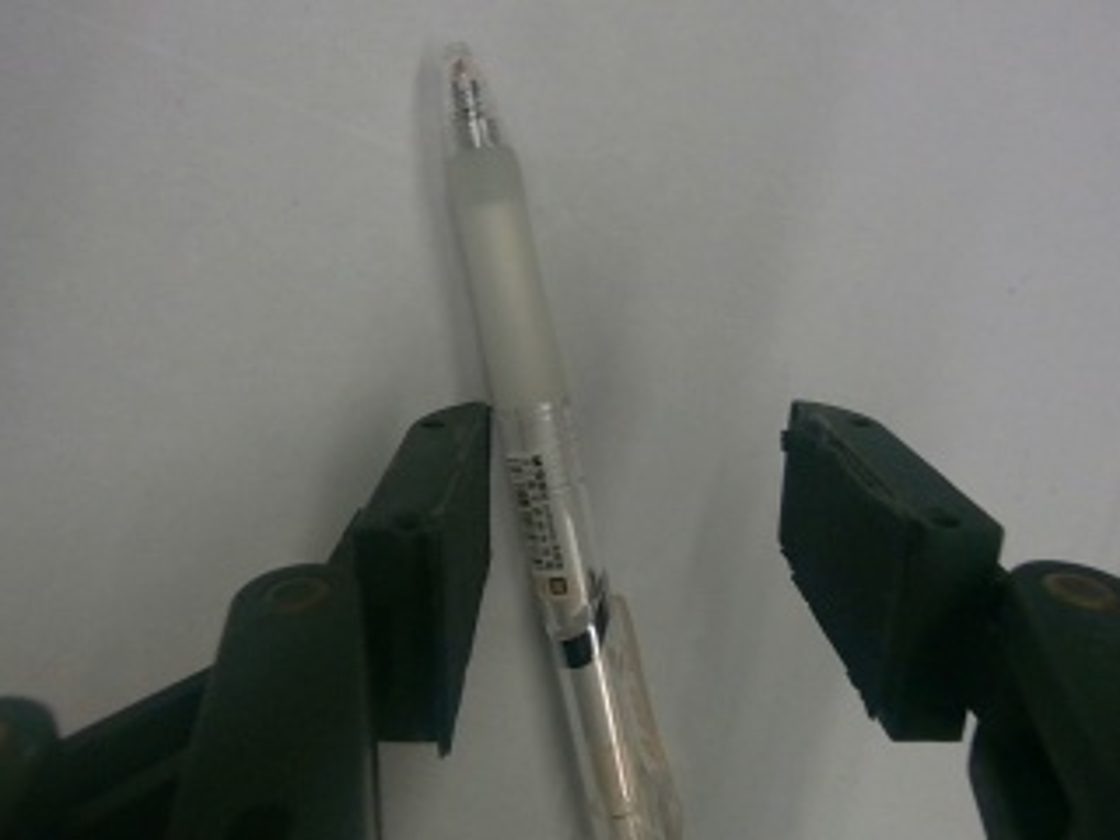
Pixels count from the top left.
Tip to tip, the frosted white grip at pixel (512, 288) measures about 3.8cm.
